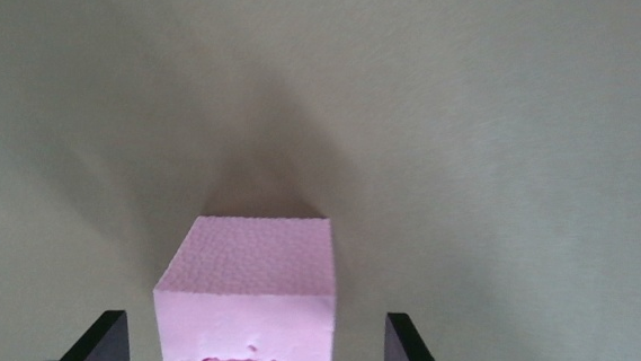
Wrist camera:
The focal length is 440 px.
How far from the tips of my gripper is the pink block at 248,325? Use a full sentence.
The straight-line distance between the gripper tips and the pink block at 248,325 is 1.0in.
